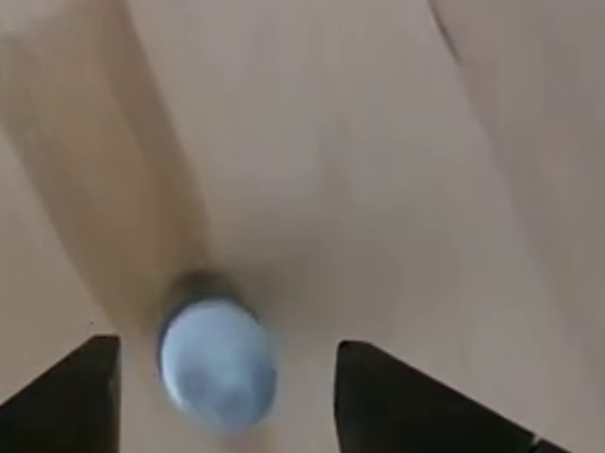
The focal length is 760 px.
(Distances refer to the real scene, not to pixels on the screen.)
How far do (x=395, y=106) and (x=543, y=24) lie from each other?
3.1cm

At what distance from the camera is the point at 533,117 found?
0.151m

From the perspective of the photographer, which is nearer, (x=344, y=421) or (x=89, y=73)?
(x=344, y=421)

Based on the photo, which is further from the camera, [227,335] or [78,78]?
[78,78]

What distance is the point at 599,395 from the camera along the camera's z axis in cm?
15.9

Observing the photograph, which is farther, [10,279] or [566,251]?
[566,251]

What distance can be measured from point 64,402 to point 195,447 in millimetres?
69

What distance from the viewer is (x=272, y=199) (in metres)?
0.141

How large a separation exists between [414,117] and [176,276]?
0.053 metres

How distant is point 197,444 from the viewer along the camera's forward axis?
14.2 centimetres

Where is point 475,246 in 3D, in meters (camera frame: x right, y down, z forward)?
(0.032, 0.004, 0.151)

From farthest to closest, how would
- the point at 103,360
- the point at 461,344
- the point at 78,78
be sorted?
the point at 461,344
the point at 78,78
the point at 103,360

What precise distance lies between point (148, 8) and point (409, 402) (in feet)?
0.275

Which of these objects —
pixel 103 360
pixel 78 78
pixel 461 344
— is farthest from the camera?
pixel 461 344

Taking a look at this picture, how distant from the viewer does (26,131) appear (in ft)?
0.424

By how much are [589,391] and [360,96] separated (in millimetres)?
74

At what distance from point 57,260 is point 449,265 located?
7.4 cm

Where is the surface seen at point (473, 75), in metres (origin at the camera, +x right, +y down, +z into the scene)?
(0.030, -0.028, 0.147)

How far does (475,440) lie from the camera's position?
3.07 inches

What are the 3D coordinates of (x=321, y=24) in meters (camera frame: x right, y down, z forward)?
(0.003, -0.036, 0.140)

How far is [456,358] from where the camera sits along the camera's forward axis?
15.2 centimetres

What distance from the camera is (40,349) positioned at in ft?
0.438

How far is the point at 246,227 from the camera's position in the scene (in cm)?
14.0
